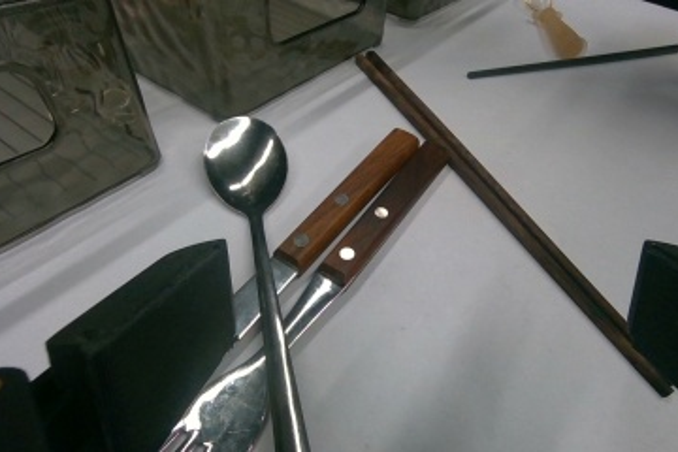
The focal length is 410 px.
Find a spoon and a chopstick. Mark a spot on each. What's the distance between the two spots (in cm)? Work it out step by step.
Spoon: at (245, 151), depth ≈ 18.5 cm
Chopstick: at (567, 275), depth ≈ 17.5 cm
Gap in the image plane ≈ 15.2 cm
Depth gap = 18.5 − 17.5 = 1.0 cm
Distance = √(gap in the image plane² + depth gap²) = √(15.2² + 1.0²) = 15.2 cm
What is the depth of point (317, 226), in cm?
16.4
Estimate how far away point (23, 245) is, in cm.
15.2
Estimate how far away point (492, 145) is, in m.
0.237
